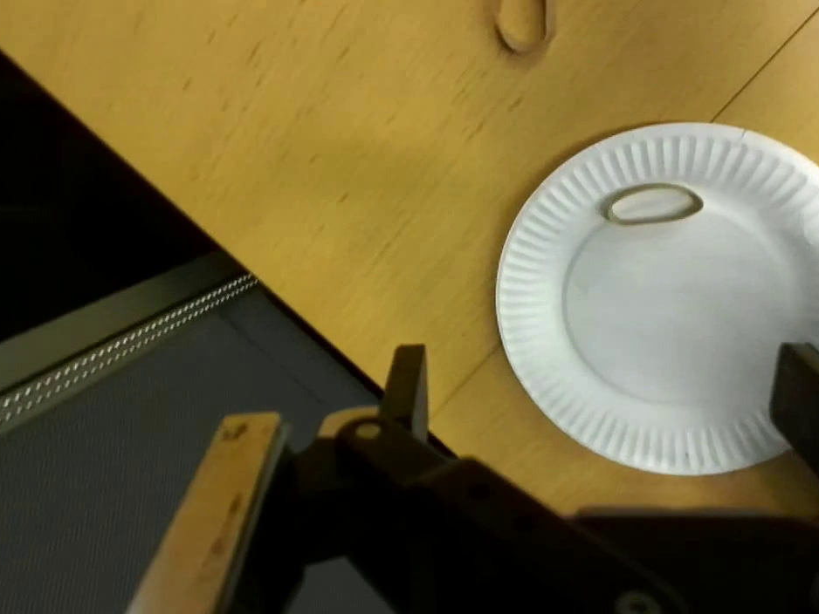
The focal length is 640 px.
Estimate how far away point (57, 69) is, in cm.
50.9
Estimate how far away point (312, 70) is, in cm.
44.0
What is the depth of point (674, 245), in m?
0.400
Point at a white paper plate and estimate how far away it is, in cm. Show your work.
Position in the image: (682, 310)
Endpoints: (558, 427), (812, 162)
Size in the image = √((812 - 558)² + (427 - 162)²) = 367 px
Actual size ≈ 23.3 cm
Distance = focal length × actual size / size in the image = 640 × 23.3 / 367 = 40.6 cm
